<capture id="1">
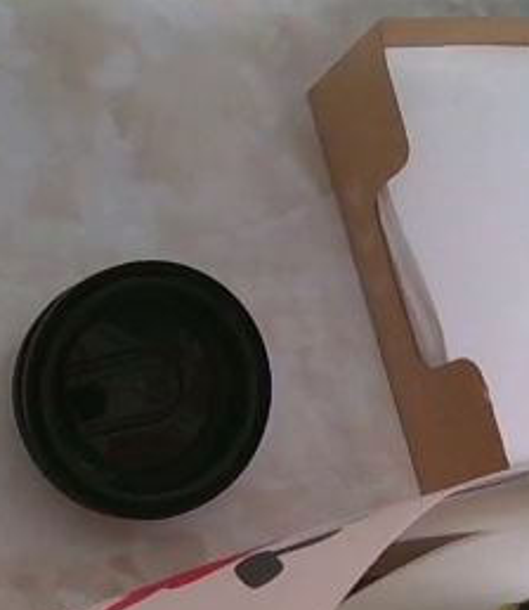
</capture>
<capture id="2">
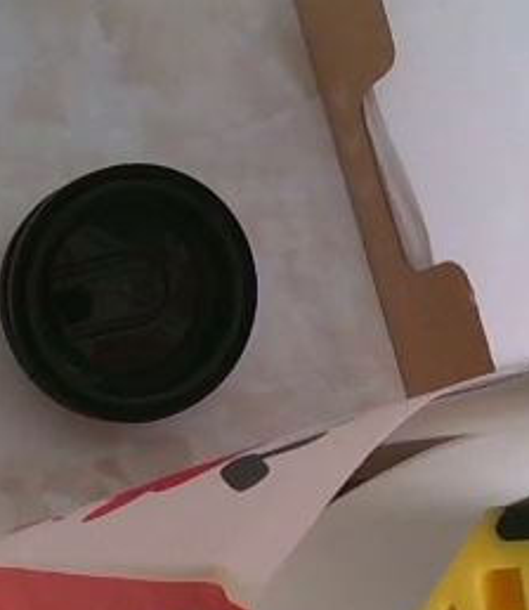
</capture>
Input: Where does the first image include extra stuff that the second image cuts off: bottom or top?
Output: top
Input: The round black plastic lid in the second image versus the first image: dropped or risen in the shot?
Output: risen
